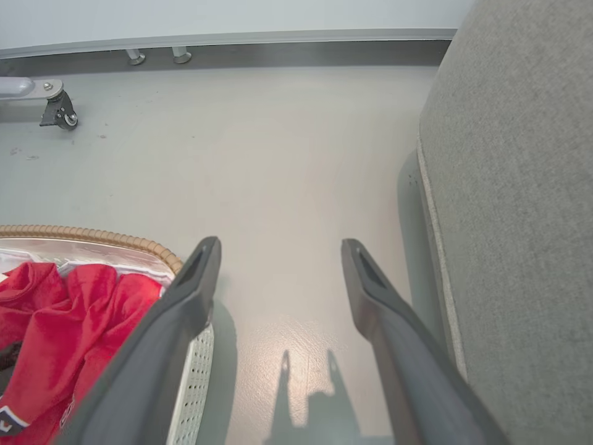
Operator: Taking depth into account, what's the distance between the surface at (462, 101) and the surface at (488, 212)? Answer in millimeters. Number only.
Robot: 98
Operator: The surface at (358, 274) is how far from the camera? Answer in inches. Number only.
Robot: 3.6
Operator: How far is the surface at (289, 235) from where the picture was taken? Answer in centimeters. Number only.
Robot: 42.1
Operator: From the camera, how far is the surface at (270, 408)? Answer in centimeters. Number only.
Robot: 32.5
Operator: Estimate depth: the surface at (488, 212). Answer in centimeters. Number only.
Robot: 20.7
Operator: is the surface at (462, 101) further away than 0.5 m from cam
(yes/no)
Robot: No
